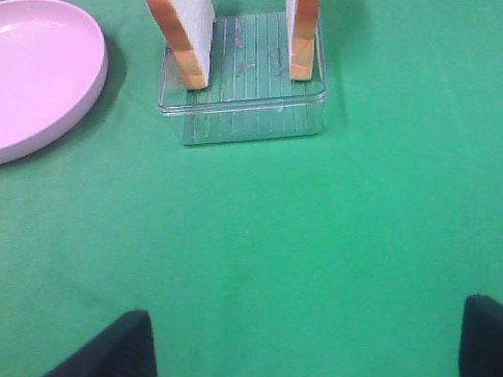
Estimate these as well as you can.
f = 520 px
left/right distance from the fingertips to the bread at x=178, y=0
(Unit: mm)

Left: 80 mm.

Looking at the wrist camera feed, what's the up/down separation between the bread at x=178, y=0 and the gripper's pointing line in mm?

Up: 77 mm.

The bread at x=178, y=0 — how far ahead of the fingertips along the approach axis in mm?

308 mm.

